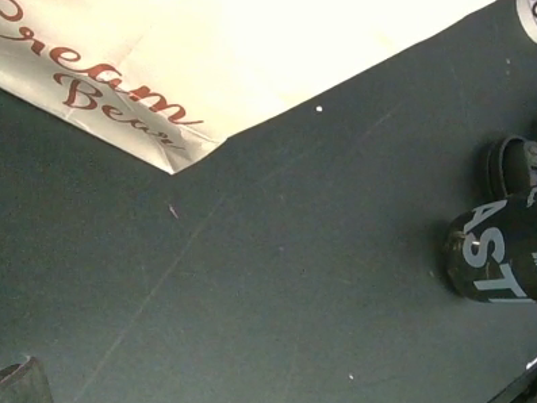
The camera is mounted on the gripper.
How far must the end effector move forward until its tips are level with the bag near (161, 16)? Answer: Something like 4 inches.
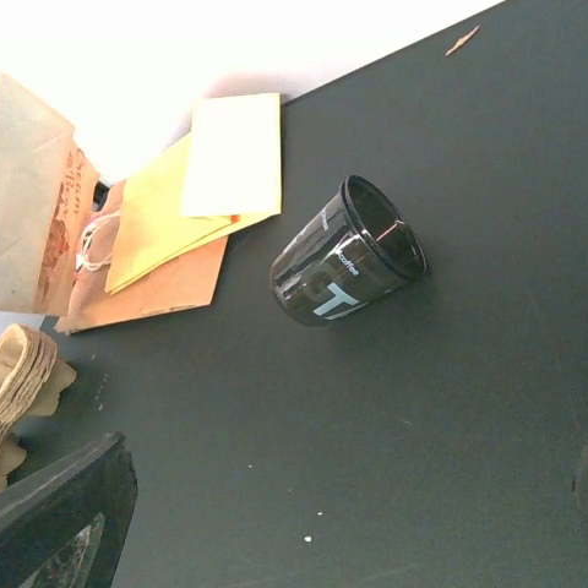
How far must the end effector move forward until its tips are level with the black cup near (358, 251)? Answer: Something like 9 inches.
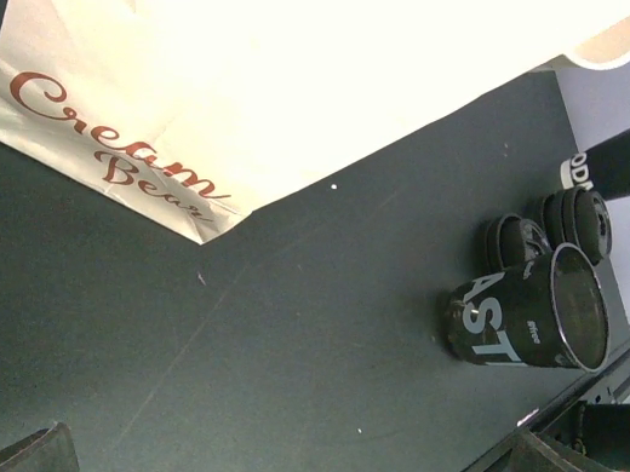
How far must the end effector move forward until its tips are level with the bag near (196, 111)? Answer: Something like 4 inches.
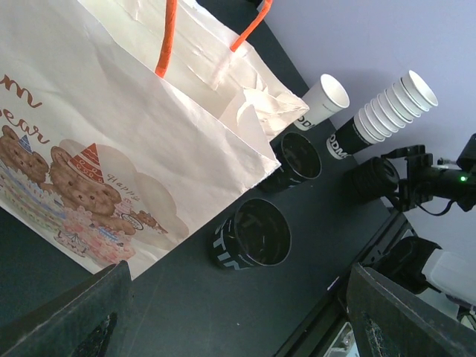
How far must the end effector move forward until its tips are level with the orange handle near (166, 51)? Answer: Something like 2 inches.
